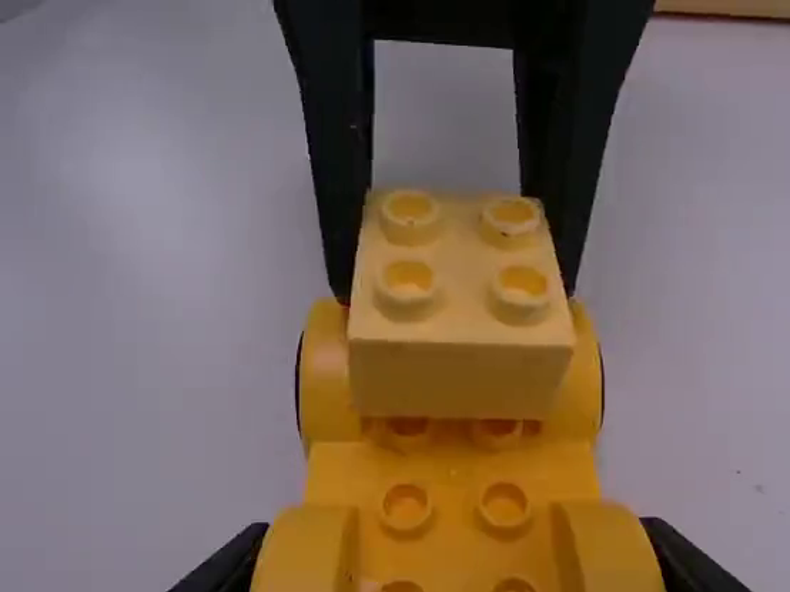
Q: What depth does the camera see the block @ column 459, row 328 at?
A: 8.1 cm.
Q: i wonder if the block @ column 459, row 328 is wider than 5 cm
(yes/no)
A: No.
